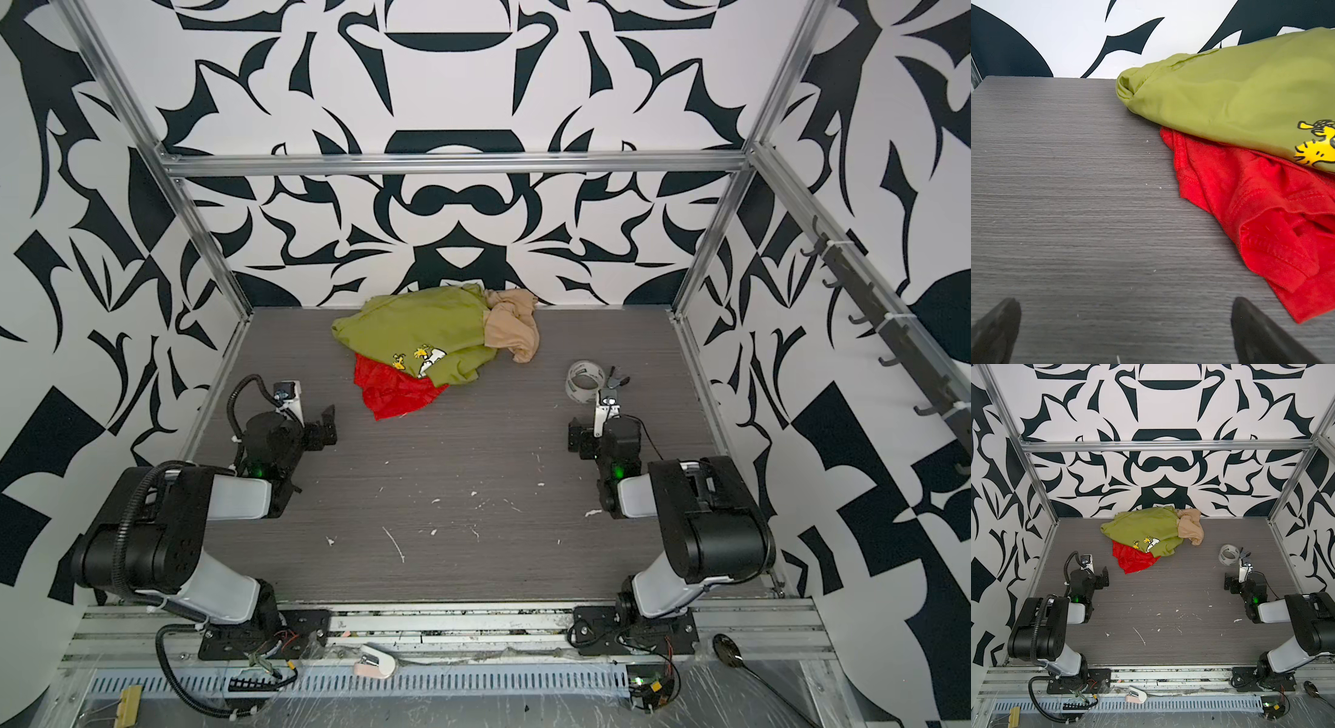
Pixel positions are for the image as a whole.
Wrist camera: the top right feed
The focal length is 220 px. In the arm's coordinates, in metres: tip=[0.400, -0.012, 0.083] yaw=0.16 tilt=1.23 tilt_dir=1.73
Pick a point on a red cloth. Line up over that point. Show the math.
Red cloth: at (1302, 230)
Where the gripper would land: (1120, 347)
Gap right in the picture ≈ 0.150 m
Gap up in the picture ≈ 0.070 m
Picture right, in the arm's axes = (cos(yaw), sin(yaw)) = (cos(0.16), sin(0.16)) = (0.987, 0.159)
Picture up, in the arm's axes = (-sin(yaw), cos(yaw)) = (-0.159, 0.987)
Move = gap right * picture right + gap up * picture up = 0.150 * (0.987, 0.159) + 0.070 * (-0.159, 0.987) = (0.137, 0.093) m
Goal = tip + move = (0.400, -0.012) + (0.137, 0.093) = (0.537, 0.081) m
Length of the move = sqrt(0.137^2 + 0.093^2) = 0.166 m
Lined up before the move (within 0.02 m)? 0.166 >= 0.02, so no
